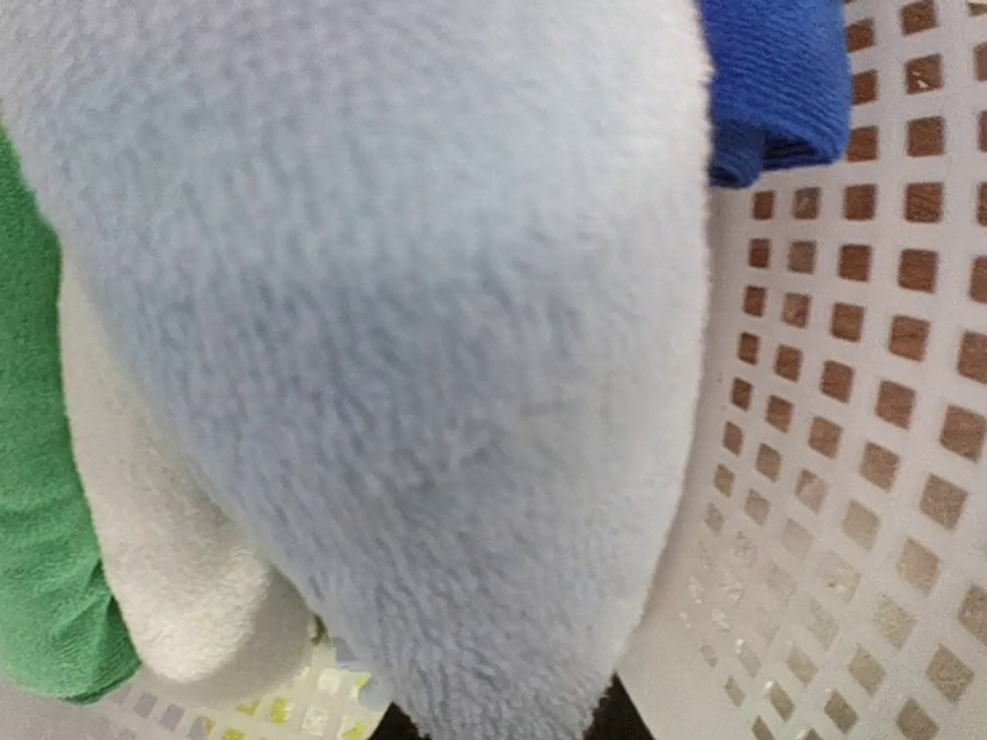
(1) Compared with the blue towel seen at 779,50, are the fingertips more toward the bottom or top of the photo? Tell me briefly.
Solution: The fingertips are closer to the bottom edge than the blue towel seen at 779,50.
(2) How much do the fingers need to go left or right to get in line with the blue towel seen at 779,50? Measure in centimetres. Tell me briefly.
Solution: Maybe 3.6 cm right.
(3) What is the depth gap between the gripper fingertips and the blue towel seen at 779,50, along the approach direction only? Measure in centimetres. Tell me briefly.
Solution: Close to 0.6 cm.
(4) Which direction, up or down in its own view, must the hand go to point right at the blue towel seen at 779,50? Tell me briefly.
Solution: Head up to aim at the blue towel seen at 779,50.
